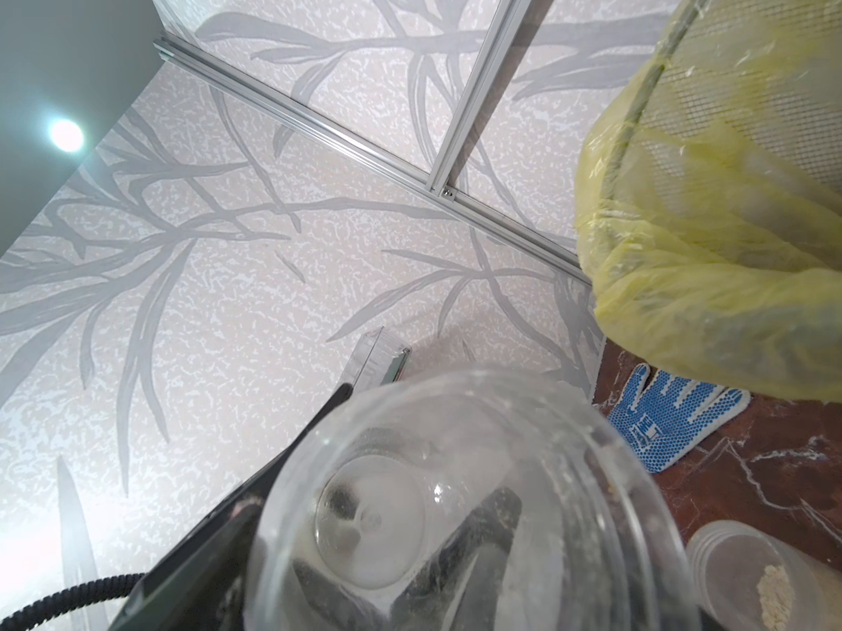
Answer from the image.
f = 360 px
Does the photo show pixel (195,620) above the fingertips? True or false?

false

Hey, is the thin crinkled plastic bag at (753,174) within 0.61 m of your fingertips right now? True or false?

true

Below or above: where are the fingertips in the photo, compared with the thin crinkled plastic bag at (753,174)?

below

